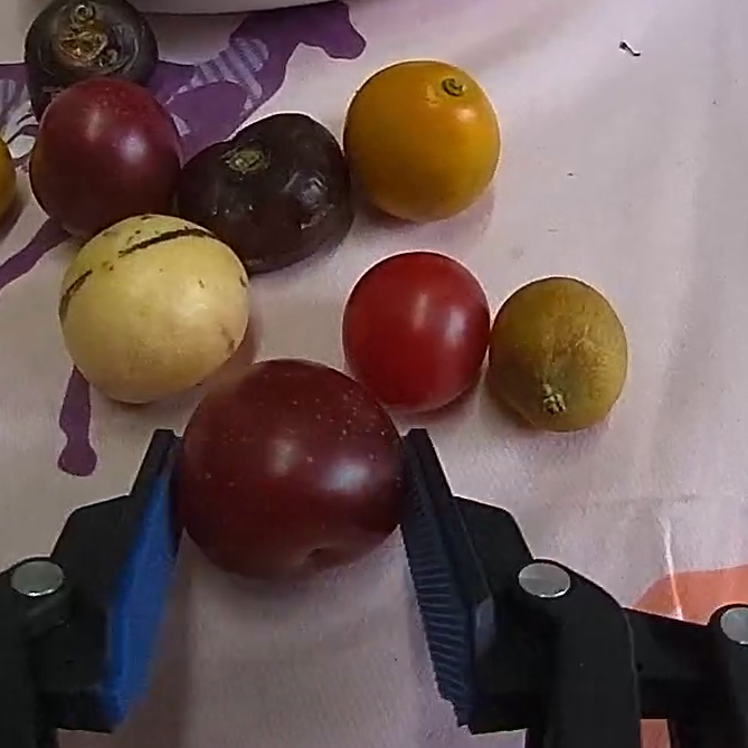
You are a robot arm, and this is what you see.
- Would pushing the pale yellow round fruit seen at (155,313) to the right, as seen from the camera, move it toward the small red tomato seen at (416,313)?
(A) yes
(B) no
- A
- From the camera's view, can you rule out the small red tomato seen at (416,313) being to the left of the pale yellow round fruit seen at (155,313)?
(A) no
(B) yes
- B
